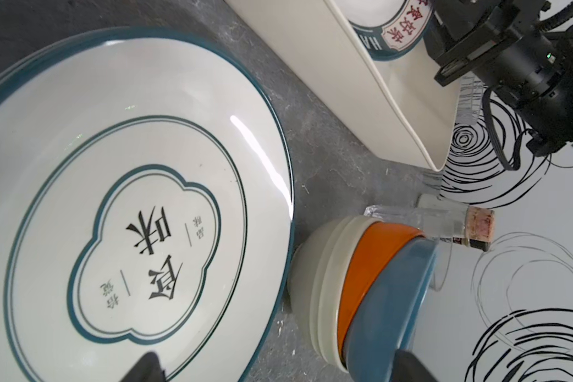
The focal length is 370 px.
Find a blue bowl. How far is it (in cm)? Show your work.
Location: (384, 321)
Edges: (361, 304), (413, 325)
Span in pixels = sqrt((413 - 361)^2 + (325 - 304)^2) = 56 px
Actual span: about 3.4 cm
Distance = focal length * actual span / span in pixels = 370 * 3.4 / 56 = 22.5 cm
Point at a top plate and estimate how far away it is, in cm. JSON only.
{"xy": [91, 225], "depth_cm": 15.9}
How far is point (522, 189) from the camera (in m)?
0.753
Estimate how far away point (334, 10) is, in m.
0.180
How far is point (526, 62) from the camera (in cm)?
30.9
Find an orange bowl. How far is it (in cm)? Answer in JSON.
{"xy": [387, 237], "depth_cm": 27.2}
